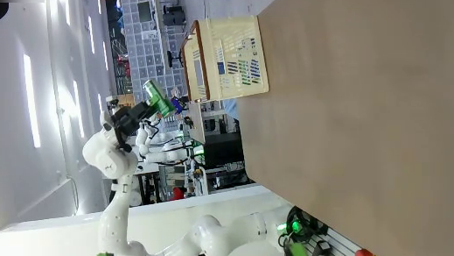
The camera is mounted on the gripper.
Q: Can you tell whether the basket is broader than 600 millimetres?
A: No.
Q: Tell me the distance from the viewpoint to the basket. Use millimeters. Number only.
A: 907
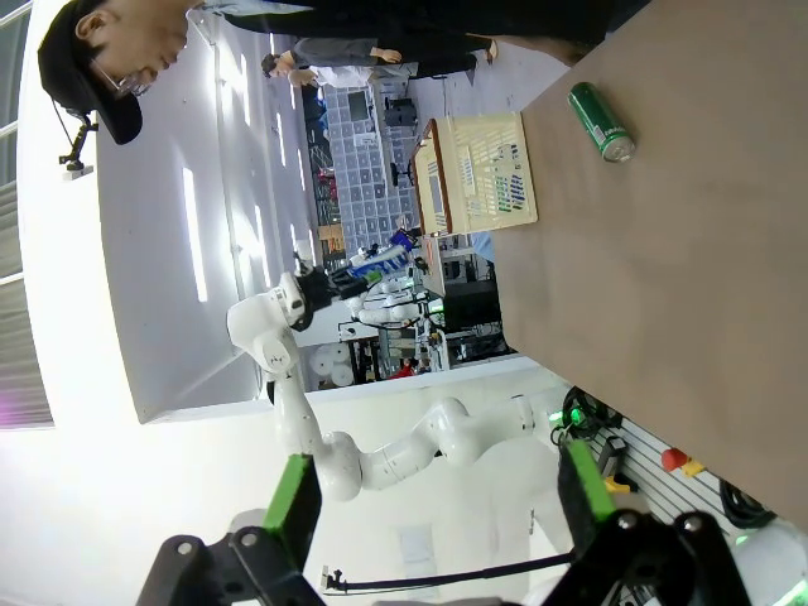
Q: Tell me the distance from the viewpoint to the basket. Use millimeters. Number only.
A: 907
